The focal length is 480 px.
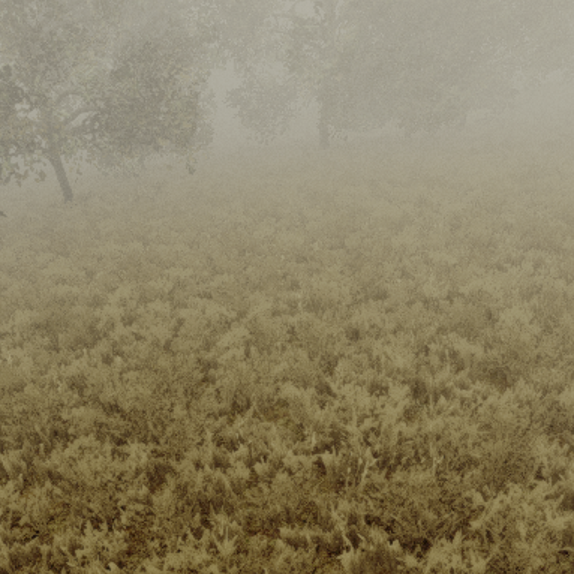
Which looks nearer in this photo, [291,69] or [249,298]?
[249,298]

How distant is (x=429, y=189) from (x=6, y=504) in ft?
41.3

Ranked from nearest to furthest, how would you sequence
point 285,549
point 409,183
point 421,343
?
point 285,549, point 421,343, point 409,183

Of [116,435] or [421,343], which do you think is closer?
[116,435]

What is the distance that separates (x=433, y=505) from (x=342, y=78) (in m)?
23.2

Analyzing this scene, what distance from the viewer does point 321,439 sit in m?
4.80

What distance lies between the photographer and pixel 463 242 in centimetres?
988

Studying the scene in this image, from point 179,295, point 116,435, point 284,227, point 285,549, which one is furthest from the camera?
point 284,227

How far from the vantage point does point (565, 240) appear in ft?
31.1

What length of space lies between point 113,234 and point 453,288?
844 centimetres

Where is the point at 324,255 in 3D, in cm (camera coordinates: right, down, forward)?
(65, -56, 952)

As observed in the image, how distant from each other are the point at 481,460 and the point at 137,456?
323 cm

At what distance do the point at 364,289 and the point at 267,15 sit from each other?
19.6m

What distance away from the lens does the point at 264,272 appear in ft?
31.3

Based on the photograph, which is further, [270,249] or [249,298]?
[270,249]

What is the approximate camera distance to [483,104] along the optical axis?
100 ft

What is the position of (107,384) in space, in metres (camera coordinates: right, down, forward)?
(-2.32, 1.26, 5.82)

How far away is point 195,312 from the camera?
309 inches

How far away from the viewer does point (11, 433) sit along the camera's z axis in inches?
198

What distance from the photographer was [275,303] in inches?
321

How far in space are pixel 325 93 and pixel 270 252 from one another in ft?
54.1

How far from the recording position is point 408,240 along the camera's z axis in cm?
1002

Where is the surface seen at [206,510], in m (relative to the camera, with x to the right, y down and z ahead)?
(-0.76, 2.09, 4.24)
